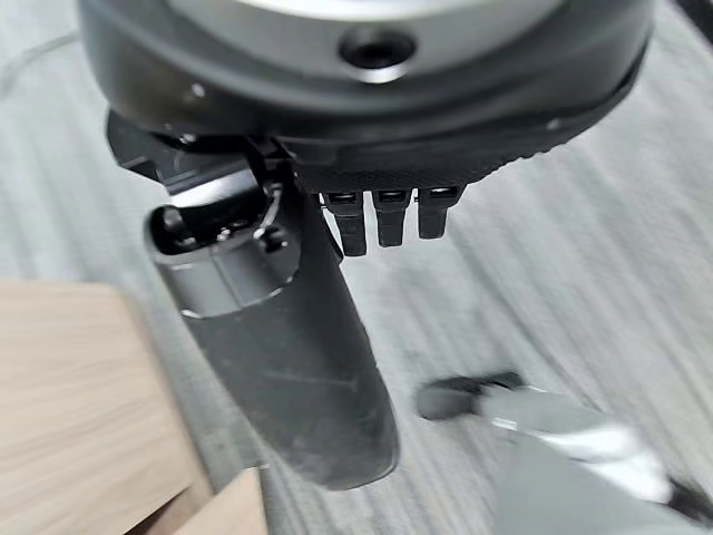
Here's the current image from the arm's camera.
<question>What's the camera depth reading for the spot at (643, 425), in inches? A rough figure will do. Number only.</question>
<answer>21</answer>
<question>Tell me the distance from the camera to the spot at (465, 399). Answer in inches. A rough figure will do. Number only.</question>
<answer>22</answer>
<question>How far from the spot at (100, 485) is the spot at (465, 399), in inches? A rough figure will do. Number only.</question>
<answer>22</answer>
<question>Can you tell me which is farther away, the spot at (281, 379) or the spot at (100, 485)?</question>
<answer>spot at (100, 485)</answer>
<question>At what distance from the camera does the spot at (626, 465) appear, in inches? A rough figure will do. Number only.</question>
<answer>12</answer>
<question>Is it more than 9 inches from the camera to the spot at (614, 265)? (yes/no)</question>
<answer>Yes</answer>
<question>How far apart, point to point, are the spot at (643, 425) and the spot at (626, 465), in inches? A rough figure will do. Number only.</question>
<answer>12</answer>
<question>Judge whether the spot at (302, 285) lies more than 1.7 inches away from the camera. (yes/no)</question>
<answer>Yes</answer>
